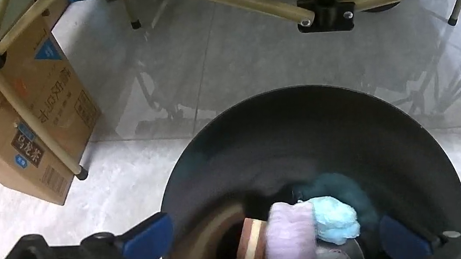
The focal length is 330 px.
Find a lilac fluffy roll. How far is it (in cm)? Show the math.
Position in the image: (291, 240)
Endpoints: (265, 239), (315, 239)
Size in the image = 315 - 265 = 50 px
Physical size: about 6.0 cm
Distance from the camera = focal length * physical size / size in the image = 330 * 6.0 / 50 = 39.6 cm
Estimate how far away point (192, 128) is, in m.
0.589
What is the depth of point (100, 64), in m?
0.698
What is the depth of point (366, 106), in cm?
26.9
